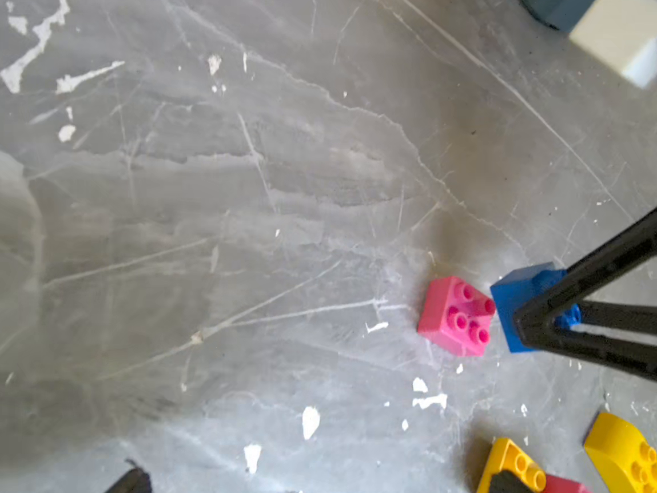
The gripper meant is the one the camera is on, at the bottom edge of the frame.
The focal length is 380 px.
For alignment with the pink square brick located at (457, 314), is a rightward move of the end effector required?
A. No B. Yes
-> B
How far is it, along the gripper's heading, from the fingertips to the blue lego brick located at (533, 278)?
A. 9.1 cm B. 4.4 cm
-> A
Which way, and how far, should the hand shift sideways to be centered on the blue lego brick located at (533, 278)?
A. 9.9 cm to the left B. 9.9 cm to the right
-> B
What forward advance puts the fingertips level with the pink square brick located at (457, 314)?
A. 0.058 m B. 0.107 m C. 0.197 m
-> B
